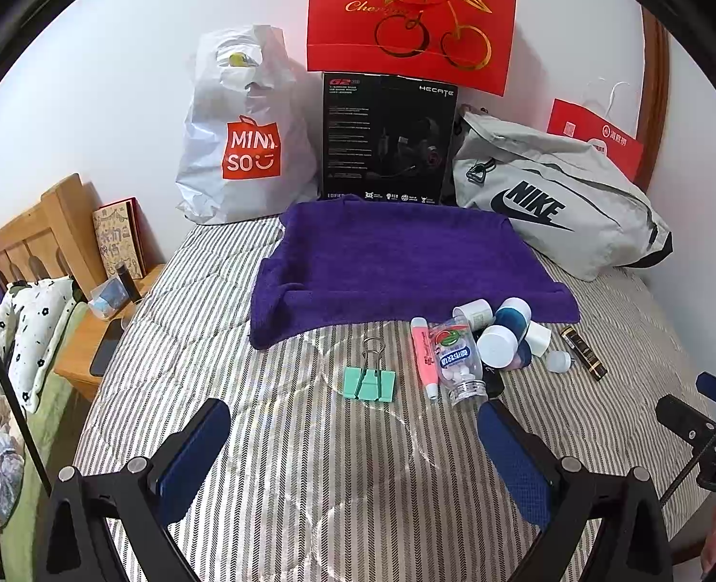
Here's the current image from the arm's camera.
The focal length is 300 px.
Does the camera see the point at (468, 395) from a shorter distance than the point at (525, 200)? Format: JSON
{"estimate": true}
Does the camera see the point at (146, 370) from a shorter distance than the point at (467, 464)? Format: JSON
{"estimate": false}
Does the camera see the point at (520, 129) from a shorter distance than the point at (490, 100)? Format: JSON
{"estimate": true}
What's the depth to the point at (212, 276) in inches? Format: JSON
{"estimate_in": 14.0}
Next, the distance between the point at (468, 395) and the point at (212, 276). Use inches. Format: JSON
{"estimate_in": 13.0}
The point at (146, 370) and the point at (520, 129): distance in inches? Format: JSON
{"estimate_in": 23.8}
Please determine how far apart the point at (467, 464) and the point at (490, 100) are. Use inches. Format: JSON
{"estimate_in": 23.3}
